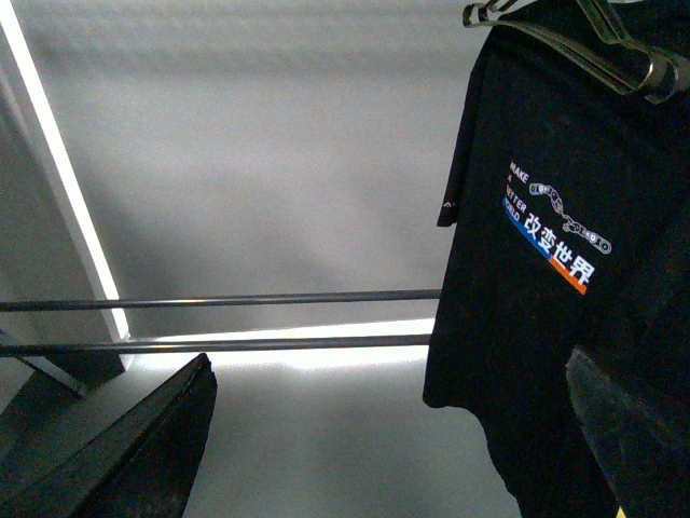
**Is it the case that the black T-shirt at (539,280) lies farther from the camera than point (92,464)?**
yes

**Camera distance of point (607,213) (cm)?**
~44.6 cm

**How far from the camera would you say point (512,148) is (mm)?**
~596 mm

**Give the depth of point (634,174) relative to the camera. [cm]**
~40.3 cm

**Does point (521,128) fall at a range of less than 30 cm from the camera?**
no

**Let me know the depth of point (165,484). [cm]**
~7.8 cm

